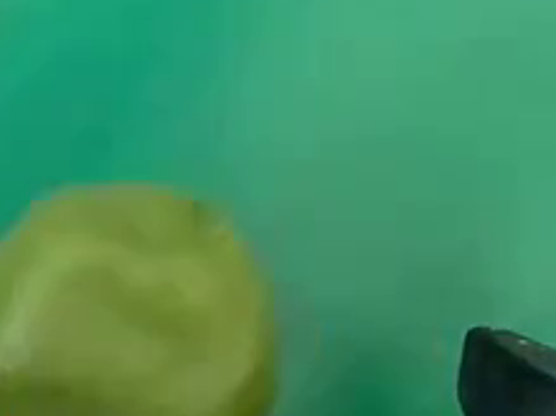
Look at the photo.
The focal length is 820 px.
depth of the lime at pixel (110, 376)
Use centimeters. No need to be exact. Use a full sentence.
Along the camera's viewing axis, the lime at pixel (110, 376) is 10 centimetres out.
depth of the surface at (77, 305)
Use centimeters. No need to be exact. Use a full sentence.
Along the camera's viewing axis, the surface at (77, 305) is 10 centimetres out.
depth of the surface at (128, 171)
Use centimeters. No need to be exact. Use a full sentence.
Along the camera's viewing axis, the surface at (128, 171) is 14 centimetres out.
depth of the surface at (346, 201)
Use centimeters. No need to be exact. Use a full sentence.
Along the camera's viewing axis, the surface at (346, 201) is 15 centimetres out.
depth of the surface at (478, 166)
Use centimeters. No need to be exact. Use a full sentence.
Along the camera's viewing axis, the surface at (478, 166) is 15 centimetres out.
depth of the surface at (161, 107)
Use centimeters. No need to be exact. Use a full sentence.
Along the camera's viewing axis, the surface at (161, 107) is 14 centimetres out.
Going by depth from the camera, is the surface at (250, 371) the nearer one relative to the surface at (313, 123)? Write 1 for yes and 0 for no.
1
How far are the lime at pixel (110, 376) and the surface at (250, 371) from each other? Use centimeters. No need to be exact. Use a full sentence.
The distance separating the lime at pixel (110, 376) and the surface at (250, 371) is roughly 2 centimetres.
